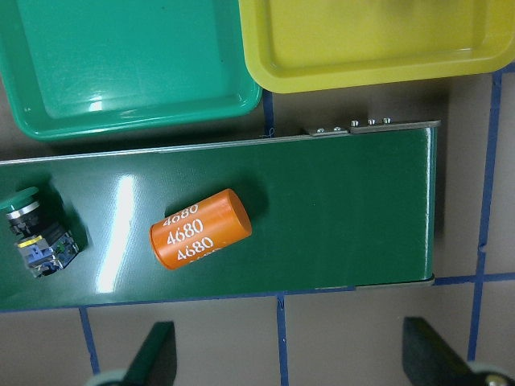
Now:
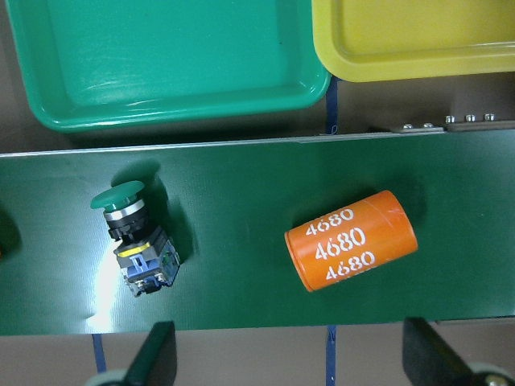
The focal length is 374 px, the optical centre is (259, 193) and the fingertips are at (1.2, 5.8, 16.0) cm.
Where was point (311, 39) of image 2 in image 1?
[243, 58]
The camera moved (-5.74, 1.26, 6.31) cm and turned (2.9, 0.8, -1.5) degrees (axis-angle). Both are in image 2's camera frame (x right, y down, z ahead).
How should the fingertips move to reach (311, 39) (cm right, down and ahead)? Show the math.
Same point in image 1: (243, 58)
Lens distortion: small
With the camera's turn undone = (243, 58) rotated by (-2.9, -0.8, 1.5) degrees = (241, 79)
Parallax in x = 241 - 311 = -70 px
Pixels from centre = 241 - 259 = -18 px
Depth = (focal length × move right - pixels from centre × move ahead) / parallax = (374 × (-5.74) - (-18) × 6.31) / (-70) = (-2146.76 - (-113.58)) / (-70) = -2033.18 / (-70) = 29.0 cm
Right of the camera = (x - centre x) × depth / focal length = (311 - 259) × 29.0 / 374 = 4.0 cm
Down from the camera = (y - centre y) × depth / focal length = (39 - 193) × 29.0 / 374 = -11.9 cm
From the fingertips = (right, down, depth) - fingertips = (4.0, -11.9, 29.0) - (1.2, 5.8, 16.0) = (2.8, -17.7, 13.0) cm
Would closing now pinch that exact spot? no
